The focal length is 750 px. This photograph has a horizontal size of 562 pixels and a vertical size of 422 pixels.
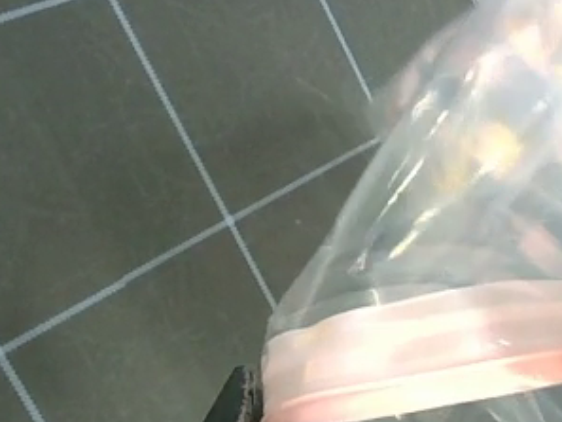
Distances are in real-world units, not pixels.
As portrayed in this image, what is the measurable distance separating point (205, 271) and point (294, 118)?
3.42 inches

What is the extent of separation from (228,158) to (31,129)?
0.083 m

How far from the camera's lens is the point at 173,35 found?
32.4cm

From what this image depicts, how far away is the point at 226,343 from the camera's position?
12.02 inches

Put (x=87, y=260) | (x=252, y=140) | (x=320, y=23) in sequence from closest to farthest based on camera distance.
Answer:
1. (x=87, y=260)
2. (x=252, y=140)
3. (x=320, y=23)

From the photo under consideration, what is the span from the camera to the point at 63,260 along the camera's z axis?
0.278 metres

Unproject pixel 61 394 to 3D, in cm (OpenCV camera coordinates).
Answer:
(-8.0, 6.7, 26.6)

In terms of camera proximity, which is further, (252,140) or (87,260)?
(252,140)

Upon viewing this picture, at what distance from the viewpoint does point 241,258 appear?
318 mm

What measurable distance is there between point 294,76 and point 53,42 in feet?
0.362

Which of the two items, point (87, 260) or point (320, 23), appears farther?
point (320, 23)

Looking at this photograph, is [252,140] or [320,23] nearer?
[252,140]

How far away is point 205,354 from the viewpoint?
0.982 feet

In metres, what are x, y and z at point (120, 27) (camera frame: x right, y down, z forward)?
(-0.065, -0.074, 0.312)

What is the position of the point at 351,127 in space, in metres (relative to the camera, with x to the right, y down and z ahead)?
(0.034, -0.039, 0.365)

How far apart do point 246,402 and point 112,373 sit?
17.3 cm

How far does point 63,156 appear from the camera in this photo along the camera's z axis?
28.7 centimetres

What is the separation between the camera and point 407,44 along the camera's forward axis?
397 millimetres

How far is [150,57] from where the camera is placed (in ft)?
1.038

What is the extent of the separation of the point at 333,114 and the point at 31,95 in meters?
0.141

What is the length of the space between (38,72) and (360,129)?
0.502ft

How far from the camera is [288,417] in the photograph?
0.356ft

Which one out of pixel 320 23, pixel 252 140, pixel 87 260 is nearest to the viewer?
pixel 87 260
